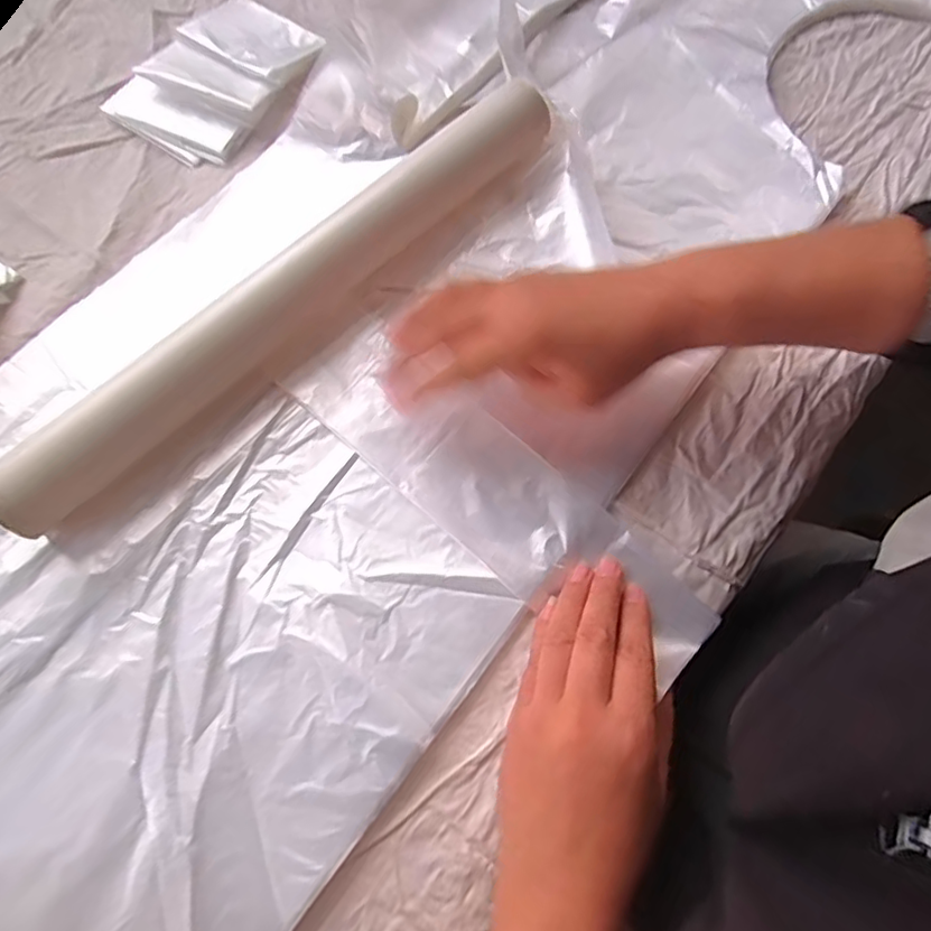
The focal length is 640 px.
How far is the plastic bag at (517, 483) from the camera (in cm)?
33.3
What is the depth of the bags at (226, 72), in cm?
43.7
